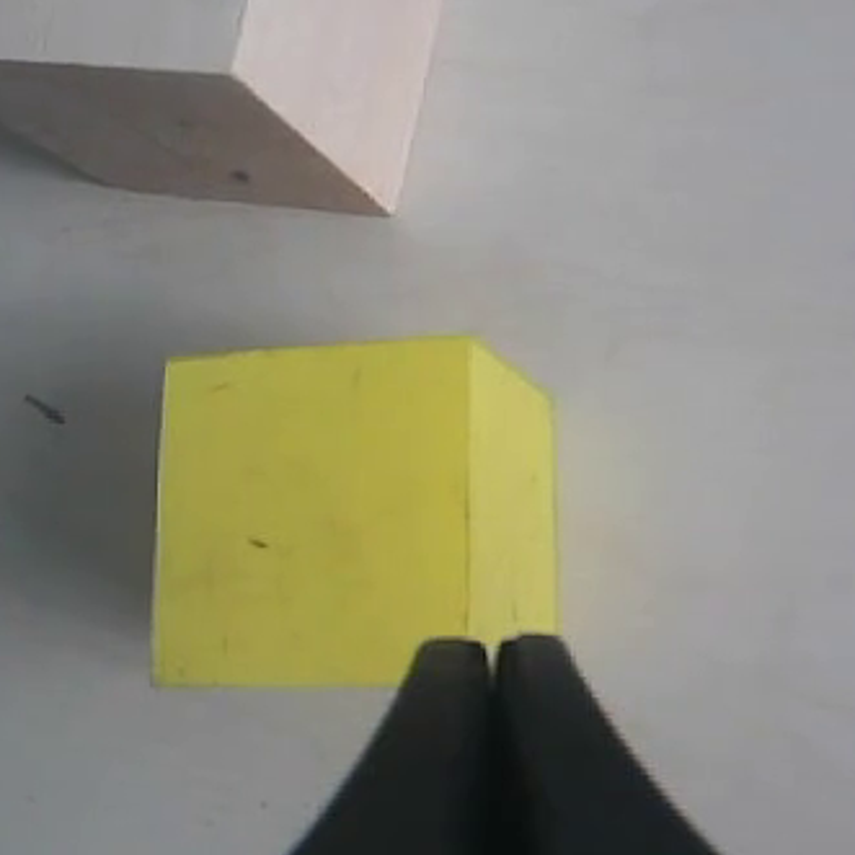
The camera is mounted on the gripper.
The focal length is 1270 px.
- depth of the yellow cube @ (357, 494) (cm): 22.0
- the large cube @ (189, 1) approach depth from the gripper tips (cm): 13.6
- the yellow cube @ (357, 494) side relative to gripper (left/right): left
- gripper lateral delta to the large cube @ (189, 1) (cm; positive means left): +5.1
